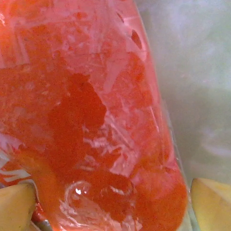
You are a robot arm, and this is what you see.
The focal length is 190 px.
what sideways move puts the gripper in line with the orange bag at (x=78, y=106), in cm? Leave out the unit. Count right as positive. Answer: -1.3
